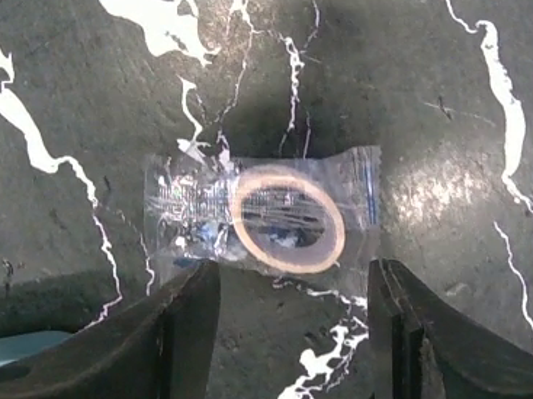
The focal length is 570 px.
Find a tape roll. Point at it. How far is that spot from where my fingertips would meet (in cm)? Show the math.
Where the fingertips would meet: pixel (292, 268), depth ~ 14.9 cm
Tape roll: pixel (314, 257), depth ~ 18.5 cm
Ahead = object depth - fingertip depth = 18.5 - 14.9 = 3.6 cm
Right of the fingertips ~ 0.5 cm
Down from the fingertips ~ 0.0 cm
Straight-line distance = sqrt(ahead**2 + right**2 + down**2) = sqrt(3.6**2 + 0.5**2 + 0.0**2) = 3.6 cm
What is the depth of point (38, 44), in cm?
16.7
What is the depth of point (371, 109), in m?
0.17
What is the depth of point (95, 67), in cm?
17.0
